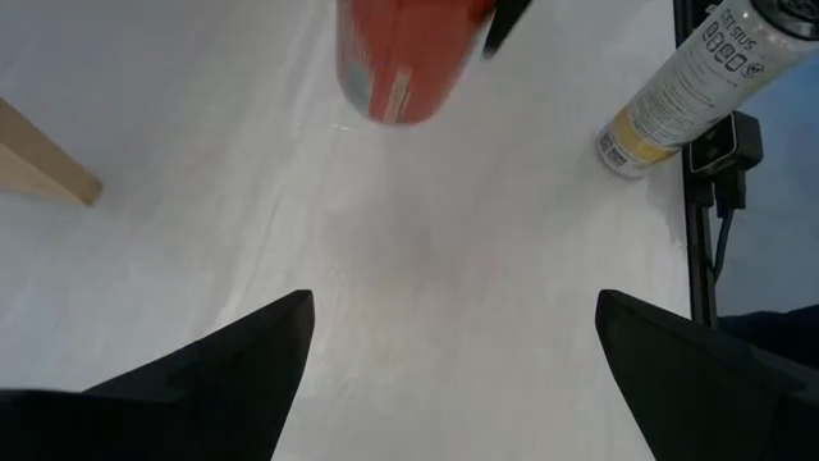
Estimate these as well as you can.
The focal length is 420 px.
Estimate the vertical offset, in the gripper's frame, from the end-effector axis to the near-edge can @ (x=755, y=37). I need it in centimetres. In the gripper's frame, the vertical correction needed to align with the near-edge can @ (x=755, y=37) is 8.1 centimetres up.
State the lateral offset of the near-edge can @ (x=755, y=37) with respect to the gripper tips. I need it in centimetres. 18.2 centimetres right.
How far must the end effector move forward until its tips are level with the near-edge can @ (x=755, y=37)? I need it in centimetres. The near-edge can @ (x=755, y=37): 15.9 centimetres.
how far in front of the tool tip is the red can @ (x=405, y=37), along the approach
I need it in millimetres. 72 millimetres forward.
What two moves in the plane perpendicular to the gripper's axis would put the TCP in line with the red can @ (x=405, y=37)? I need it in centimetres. The in-plane displacement from the gripper axis to the red can @ (x=405, y=37) amounts to 1.3 centimetres left and 7.2 centimetres up.
